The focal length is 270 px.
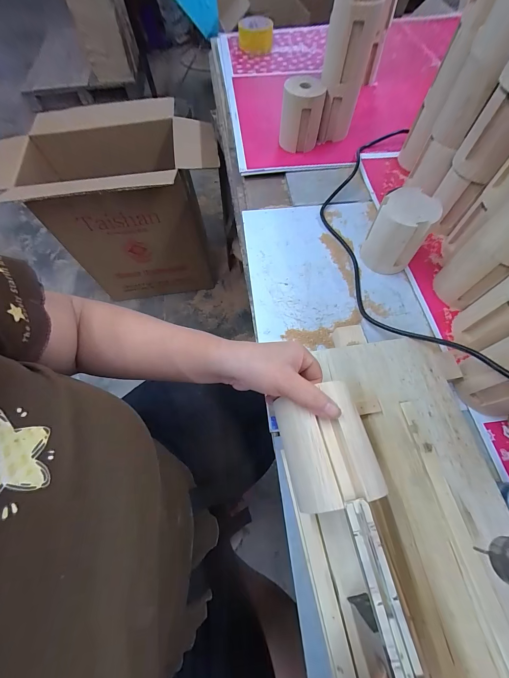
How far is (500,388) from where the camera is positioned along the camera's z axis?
315 millimetres

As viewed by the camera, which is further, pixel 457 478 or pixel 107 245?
pixel 107 245

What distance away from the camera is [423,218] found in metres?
0.37

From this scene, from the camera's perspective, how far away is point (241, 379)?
0.822 ft

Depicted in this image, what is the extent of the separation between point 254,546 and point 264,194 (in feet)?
3.28

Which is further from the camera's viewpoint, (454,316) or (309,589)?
(454,316)

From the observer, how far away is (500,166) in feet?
1.24

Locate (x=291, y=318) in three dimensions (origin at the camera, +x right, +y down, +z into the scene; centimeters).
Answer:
(5.6, -3.2, 41.7)

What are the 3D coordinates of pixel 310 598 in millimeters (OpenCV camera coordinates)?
(56, 260, 273)

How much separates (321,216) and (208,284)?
30.55 inches

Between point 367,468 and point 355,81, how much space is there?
0.70 metres

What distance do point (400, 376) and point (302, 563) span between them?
237 millimetres

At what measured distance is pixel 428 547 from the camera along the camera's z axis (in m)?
0.27

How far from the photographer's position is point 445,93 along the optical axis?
445 millimetres

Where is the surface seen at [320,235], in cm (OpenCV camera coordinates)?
(11.9, -18.7, 49.2)

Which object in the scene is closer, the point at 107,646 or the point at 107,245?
the point at 107,646

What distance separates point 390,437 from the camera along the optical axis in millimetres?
313

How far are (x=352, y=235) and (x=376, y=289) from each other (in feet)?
0.42

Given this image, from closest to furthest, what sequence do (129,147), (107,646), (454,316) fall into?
(107,646), (454,316), (129,147)

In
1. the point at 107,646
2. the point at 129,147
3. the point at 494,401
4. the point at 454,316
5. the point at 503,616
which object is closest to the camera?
the point at 107,646

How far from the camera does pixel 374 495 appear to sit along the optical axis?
8.46 inches

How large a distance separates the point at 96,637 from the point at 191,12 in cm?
212.4

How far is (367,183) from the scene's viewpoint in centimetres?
54.0
